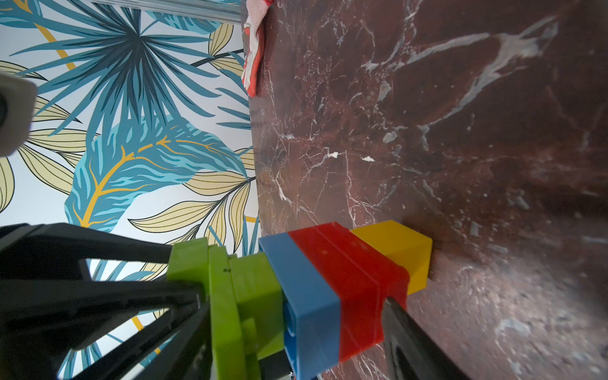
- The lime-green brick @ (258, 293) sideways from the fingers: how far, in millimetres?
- left 18 millimetres
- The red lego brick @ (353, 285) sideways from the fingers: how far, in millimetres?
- right 24 millimetres
